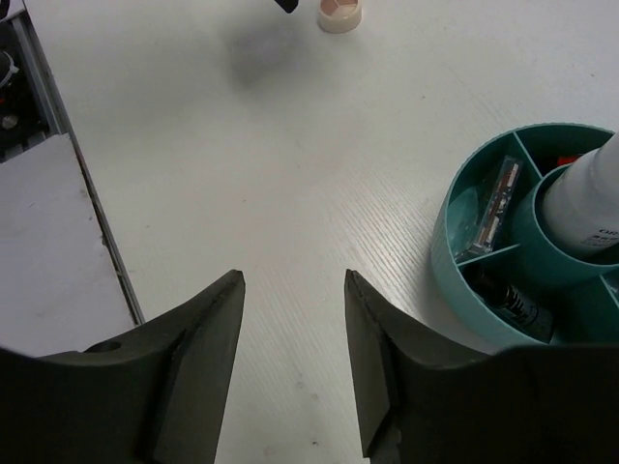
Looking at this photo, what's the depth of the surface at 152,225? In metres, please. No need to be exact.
0.38 metres
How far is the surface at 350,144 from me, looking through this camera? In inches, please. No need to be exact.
15 inches
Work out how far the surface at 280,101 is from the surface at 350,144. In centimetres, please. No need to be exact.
9 centimetres
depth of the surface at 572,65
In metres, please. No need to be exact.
0.36 metres
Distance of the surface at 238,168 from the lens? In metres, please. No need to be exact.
0.38 metres
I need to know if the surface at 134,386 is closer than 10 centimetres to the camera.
Yes
